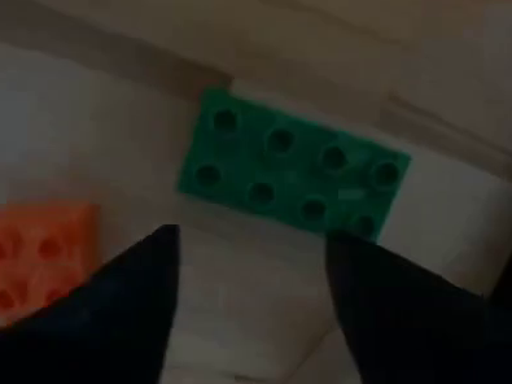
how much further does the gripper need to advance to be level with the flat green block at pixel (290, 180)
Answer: About 0.019 m along the axis.
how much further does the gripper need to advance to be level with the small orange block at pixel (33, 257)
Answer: About 0.014 m along the axis.
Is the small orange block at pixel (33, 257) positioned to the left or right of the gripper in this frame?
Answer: Left, no doubt.
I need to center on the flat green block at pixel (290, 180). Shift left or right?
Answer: Going by the photo, right.
